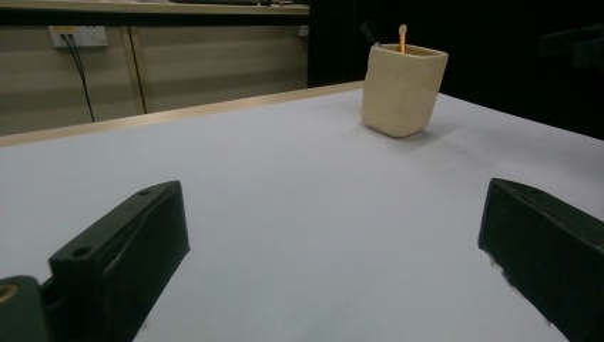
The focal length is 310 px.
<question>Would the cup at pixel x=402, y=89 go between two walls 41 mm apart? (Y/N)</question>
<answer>N.</answer>
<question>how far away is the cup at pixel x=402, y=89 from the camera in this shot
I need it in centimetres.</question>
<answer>38.9 cm.</answer>
